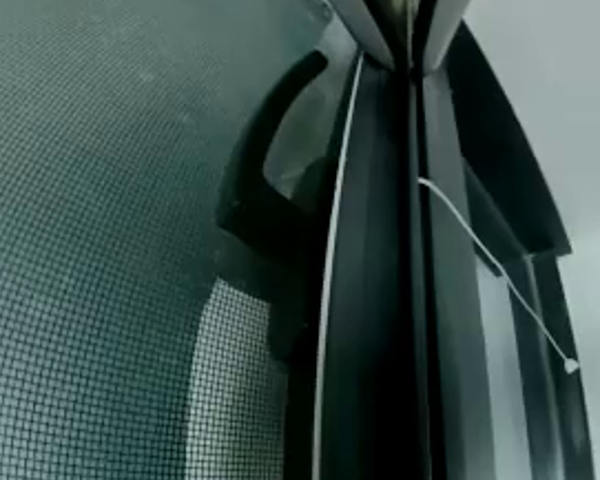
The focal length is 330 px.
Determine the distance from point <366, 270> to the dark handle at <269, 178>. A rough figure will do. 0.08 meters
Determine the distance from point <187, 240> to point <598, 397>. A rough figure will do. 0.79 meters
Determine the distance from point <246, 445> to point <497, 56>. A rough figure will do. 0.60 meters
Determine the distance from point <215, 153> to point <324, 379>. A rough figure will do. 0.13 meters
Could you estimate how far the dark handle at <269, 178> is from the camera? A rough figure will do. 0.18 meters
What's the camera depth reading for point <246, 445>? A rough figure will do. 0.13 meters
